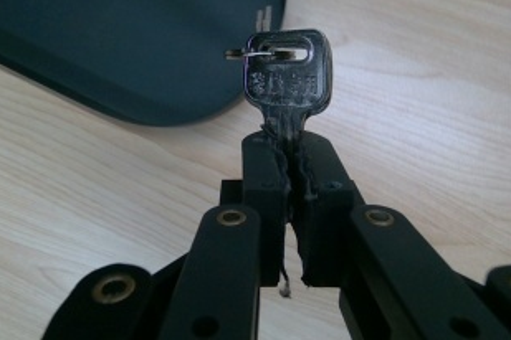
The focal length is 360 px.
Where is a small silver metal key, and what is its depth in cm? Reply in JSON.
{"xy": [286, 81], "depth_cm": 10.0}
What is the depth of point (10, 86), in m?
0.246
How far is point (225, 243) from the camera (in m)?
0.067
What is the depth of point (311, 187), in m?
0.085
